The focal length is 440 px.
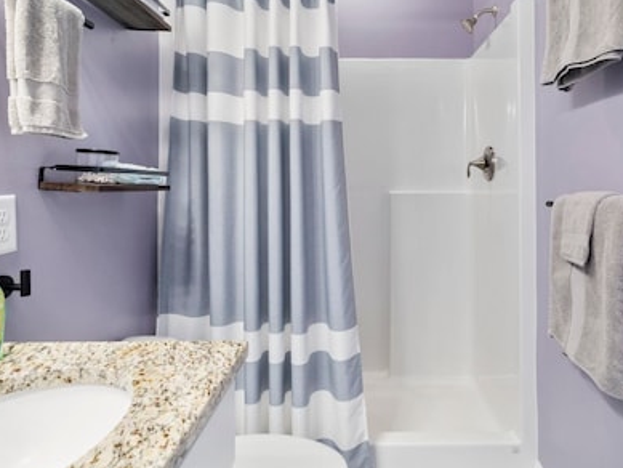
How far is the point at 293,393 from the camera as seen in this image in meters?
1.57

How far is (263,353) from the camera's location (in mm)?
1603

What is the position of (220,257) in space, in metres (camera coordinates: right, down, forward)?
(-0.30, 0.07, 1.54)

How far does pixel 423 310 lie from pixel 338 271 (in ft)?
3.18

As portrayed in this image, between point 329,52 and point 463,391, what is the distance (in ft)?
5.66

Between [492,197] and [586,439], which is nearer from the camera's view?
[586,439]

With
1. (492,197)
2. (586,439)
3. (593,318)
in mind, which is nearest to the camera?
(593,318)

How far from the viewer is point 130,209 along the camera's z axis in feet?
4.94

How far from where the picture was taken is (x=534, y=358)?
156cm

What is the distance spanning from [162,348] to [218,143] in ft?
2.77

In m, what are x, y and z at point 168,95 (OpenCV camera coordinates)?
(-0.51, -0.51, 1.63)

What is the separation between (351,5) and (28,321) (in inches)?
83.7

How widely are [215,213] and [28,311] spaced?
601 mm

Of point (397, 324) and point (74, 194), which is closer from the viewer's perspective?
point (74, 194)

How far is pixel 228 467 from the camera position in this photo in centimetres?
83

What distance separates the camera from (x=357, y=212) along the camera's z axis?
2.35 m

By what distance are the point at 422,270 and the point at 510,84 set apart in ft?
3.43

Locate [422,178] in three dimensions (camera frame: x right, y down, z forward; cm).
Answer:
(61, -31, 231)

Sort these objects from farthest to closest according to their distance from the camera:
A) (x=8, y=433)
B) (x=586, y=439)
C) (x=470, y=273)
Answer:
1. (x=470, y=273)
2. (x=586, y=439)
3. (x=8, y=433)

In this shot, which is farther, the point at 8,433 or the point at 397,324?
the point at 397,324

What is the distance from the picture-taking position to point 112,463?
52cm

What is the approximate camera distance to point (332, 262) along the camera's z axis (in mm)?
1506

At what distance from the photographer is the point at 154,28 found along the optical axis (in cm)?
140
